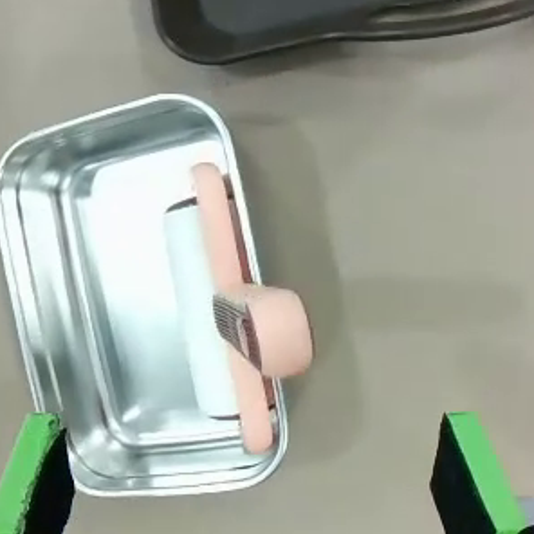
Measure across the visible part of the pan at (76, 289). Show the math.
Physical size ≈ 18.4 cm
Edge pixels: (100, 112), (176, 493)
Apparent size = √((176 - 100)² + (493 - 112)²) = 389 px
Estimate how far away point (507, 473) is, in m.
0.317
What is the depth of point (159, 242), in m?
0.352
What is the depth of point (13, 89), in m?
0.368
